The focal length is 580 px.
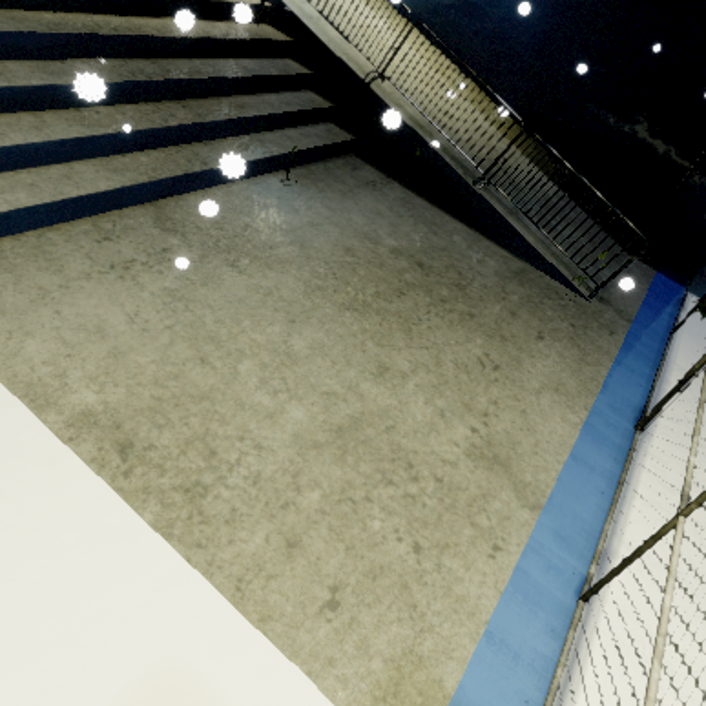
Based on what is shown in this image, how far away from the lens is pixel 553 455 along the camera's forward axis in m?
4.95

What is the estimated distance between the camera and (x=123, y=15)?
21.2ft

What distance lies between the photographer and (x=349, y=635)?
3.26m

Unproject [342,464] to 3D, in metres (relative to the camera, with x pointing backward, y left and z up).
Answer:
(-4.11, 0.07, -0.77)

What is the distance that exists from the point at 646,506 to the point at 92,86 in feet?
16.9

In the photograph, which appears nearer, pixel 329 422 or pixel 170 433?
pixel 170 433

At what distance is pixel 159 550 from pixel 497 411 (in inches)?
121

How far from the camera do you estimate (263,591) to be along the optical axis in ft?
10.8

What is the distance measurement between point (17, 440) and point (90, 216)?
2605mm

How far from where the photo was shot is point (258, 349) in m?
4.68

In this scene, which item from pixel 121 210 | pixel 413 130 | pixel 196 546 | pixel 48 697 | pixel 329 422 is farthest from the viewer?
pixel 413 130

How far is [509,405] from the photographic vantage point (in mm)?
5245

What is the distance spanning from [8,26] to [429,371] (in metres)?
4.91

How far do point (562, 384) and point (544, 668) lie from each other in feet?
9.63

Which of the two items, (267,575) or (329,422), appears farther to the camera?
(329,422)

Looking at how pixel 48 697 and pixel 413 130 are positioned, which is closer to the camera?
pixel 48 697

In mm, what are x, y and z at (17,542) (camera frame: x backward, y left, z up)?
(-2908, 1620, -911)

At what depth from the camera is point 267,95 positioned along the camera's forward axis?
298 inches

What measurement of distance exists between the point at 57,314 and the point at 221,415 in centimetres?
141

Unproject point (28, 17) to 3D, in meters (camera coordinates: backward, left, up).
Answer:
(-5.52, 3.10, 3.22)

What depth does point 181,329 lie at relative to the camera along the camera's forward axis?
4.55 m

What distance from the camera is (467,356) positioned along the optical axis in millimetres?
5592

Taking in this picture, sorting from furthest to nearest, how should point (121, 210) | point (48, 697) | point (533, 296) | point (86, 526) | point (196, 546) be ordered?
point (533, 296) → point (121, 210) → point (196, 546) → point (86, 526) → point (48, 697)
